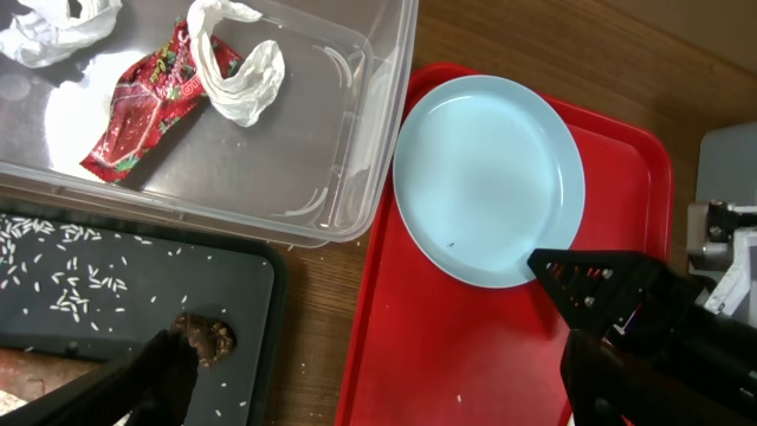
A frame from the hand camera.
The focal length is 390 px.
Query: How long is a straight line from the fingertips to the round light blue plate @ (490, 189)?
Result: 27.8 cm
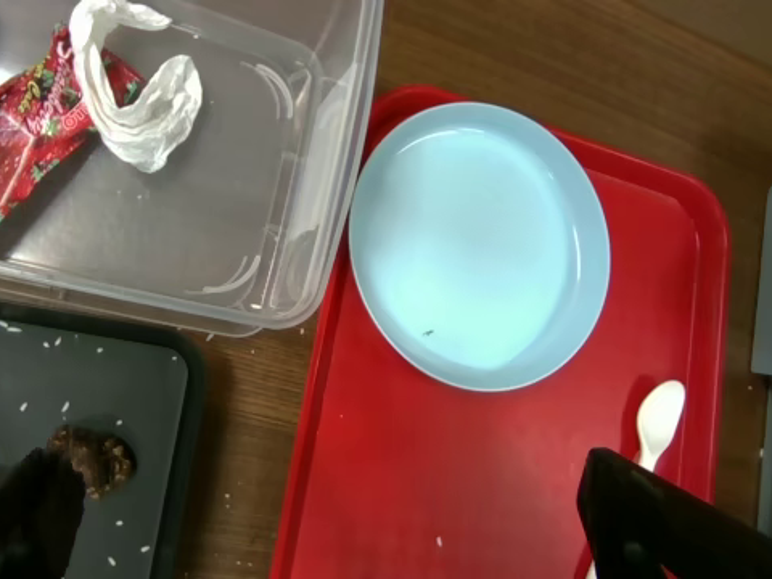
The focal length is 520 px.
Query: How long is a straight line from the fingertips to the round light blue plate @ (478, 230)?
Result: 28.3 cm
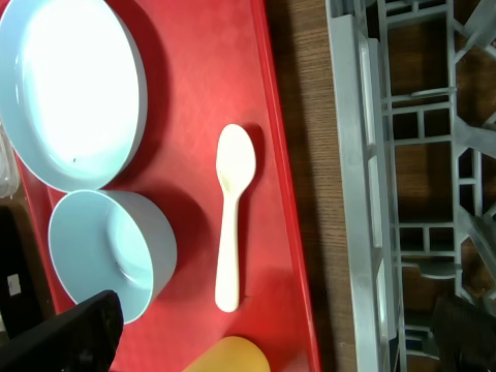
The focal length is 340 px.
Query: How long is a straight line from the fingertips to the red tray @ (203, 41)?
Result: 22.4 cm
